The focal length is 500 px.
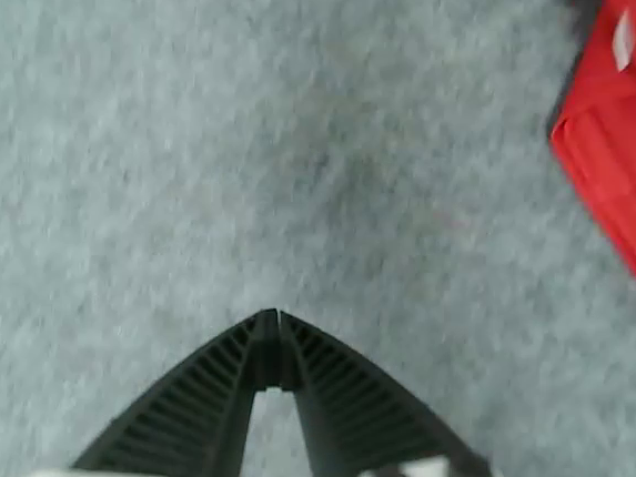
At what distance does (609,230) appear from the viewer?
0.232 meters

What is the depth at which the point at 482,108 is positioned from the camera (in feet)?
0.818

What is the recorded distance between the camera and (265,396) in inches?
10.22

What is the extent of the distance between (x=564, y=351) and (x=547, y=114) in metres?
0.111

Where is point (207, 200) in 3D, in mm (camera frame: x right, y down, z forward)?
(-61, -21, 276)

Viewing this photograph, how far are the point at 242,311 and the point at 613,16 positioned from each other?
0.227 metres

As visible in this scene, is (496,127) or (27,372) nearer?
(496,127)

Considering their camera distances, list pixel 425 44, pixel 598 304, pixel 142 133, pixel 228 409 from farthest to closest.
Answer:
pixel 142 133
pixel 425 44
pixel 598 304
pixel 228 409

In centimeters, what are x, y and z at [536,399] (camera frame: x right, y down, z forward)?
(10.0, 7.4, 23.3)

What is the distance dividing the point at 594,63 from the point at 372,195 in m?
0.118

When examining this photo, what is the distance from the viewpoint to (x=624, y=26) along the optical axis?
0.223 m

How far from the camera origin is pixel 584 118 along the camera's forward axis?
0.772 ft

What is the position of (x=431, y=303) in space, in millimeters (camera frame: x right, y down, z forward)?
(55, 32, 247)

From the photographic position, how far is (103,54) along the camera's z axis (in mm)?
299

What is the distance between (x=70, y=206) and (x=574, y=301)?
0.275 meters

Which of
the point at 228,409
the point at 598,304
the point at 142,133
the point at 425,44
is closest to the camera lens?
the point at 228,409

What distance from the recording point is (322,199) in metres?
0.263

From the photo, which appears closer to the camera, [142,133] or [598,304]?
[598,304]

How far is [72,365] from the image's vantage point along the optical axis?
11.20 inches

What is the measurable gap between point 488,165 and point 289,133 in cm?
10.4

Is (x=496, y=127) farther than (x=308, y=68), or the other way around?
(x=308, y=68)

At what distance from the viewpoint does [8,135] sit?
0.309m

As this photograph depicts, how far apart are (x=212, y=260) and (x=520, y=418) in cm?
17.1
